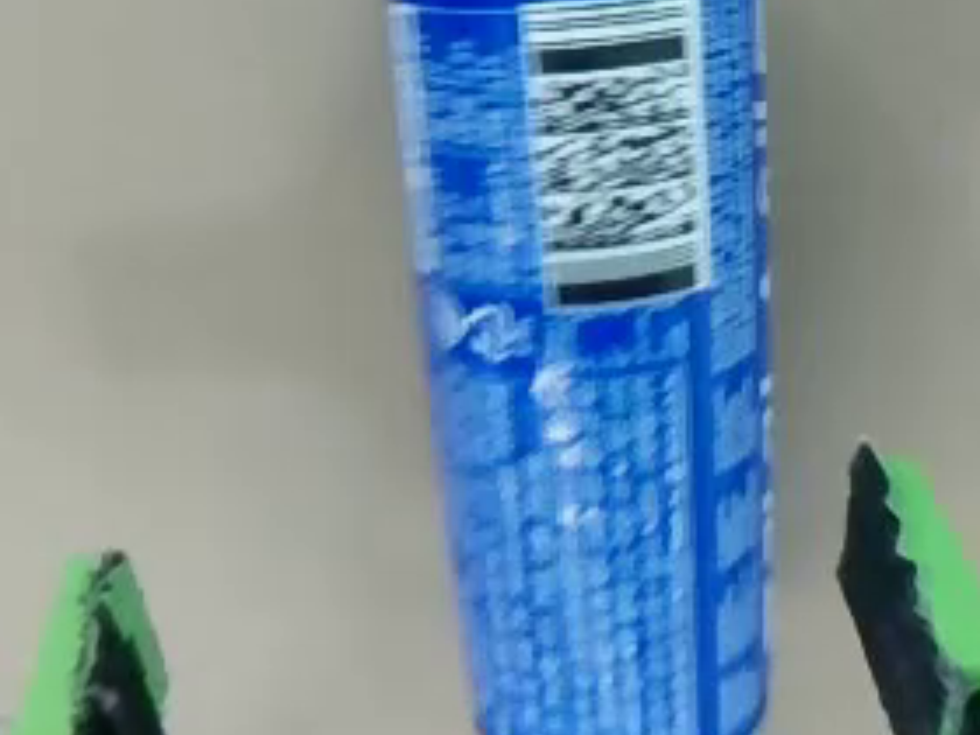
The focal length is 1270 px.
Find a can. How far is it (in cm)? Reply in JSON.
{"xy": [579, 43], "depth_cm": 15.5}
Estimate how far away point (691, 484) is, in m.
0.173
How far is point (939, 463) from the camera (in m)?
0.230
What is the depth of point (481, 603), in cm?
18.7
